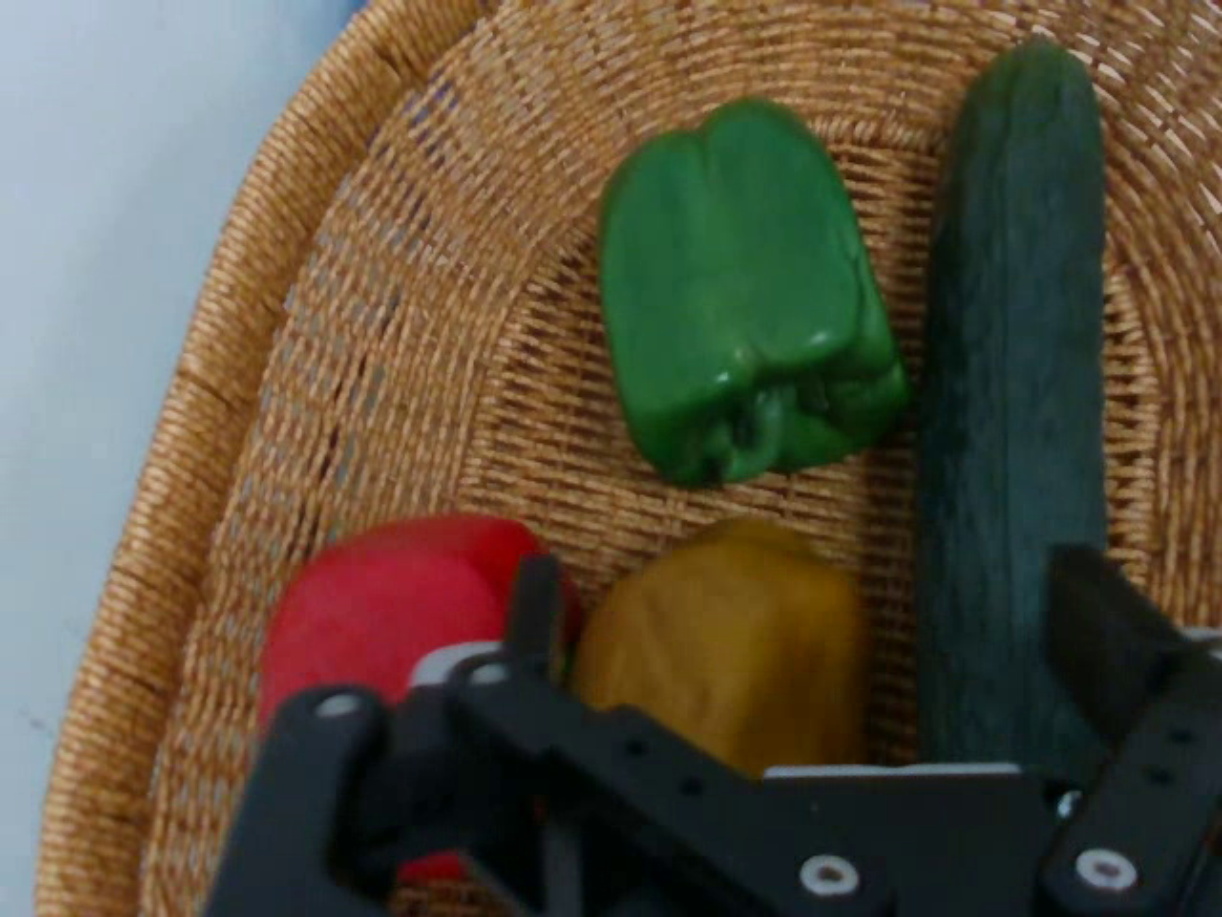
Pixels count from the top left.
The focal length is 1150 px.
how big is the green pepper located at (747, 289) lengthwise about 3.4 inches
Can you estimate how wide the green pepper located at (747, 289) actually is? about 2.3 inches
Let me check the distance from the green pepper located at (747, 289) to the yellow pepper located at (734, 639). about 2.9 inches
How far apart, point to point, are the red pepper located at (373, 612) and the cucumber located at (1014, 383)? about 5.6 inches
